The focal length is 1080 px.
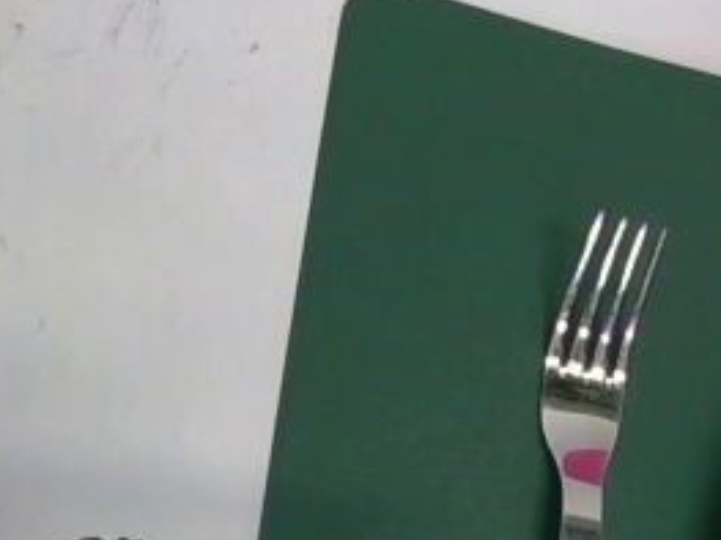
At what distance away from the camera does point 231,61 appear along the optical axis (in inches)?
11.54

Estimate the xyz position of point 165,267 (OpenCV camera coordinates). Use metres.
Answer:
(-0.047, 0.000, 0.272)

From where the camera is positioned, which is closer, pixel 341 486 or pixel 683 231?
pixel 341 486

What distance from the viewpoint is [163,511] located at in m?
0.254

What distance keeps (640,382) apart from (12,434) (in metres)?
0.164

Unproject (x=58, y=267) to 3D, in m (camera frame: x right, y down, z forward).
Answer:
(-0.071, 0.000, 0.266)

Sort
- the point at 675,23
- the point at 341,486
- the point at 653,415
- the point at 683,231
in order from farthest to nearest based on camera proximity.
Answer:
the point at 675,23 > the point at 683,231 > the point at 653,415 > the point at 341,486

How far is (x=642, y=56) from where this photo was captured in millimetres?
327

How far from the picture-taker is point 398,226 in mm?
291

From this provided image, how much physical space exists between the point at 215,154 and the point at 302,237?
0.030m

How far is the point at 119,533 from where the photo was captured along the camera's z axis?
0.250 metres

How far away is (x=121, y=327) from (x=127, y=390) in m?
0.016

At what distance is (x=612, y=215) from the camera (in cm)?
30.8

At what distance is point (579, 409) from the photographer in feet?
0.940

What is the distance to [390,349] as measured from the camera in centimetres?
28.0

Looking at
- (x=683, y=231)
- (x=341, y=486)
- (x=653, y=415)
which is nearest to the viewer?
(x=341, y=486)

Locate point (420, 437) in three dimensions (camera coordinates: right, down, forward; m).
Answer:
(0.016, 0.043, 0.275)

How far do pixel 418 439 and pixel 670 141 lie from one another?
0.399ft

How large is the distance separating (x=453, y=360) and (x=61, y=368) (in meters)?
0.098

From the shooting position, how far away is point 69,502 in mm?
250

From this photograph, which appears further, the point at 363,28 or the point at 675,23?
the point at 675,23

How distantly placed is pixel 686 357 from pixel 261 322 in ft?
0.398

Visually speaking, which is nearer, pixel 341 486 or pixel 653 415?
pixel 341 486
